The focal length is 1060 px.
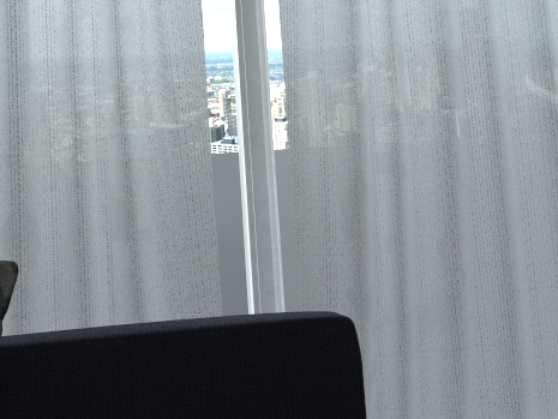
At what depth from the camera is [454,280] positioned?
8.36 ft

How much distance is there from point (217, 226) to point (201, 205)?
13cm

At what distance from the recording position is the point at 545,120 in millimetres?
2602

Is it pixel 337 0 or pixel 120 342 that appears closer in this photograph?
pixel 120 342

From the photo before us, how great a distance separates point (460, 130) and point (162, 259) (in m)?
0.78

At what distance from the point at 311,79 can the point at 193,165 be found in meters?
0.35

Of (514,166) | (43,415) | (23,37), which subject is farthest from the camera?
(514,166)

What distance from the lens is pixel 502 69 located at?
2.65 meters

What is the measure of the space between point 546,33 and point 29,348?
58.0 inches

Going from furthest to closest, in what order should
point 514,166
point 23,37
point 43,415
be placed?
point 514,166, point 23,37, point 43,415

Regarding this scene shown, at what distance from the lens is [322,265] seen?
256 cm

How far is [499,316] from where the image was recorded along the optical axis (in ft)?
8.48

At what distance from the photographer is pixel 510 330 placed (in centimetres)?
257

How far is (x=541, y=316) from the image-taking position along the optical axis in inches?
104

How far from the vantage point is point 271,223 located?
2.65m

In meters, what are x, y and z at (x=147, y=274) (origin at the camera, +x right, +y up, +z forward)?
(-0.30, -0.14, 2.50)

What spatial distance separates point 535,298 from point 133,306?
0.97 meters

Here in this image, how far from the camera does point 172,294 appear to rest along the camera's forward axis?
2.55 metres

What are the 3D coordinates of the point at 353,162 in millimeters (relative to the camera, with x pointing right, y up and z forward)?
(176, 110, 2511)

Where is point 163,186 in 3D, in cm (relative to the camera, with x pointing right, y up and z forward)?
(-27, 6, 256)

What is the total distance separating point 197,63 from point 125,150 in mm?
277

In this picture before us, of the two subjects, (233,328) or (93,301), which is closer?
(233,328)

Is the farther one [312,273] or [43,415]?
[312,273]
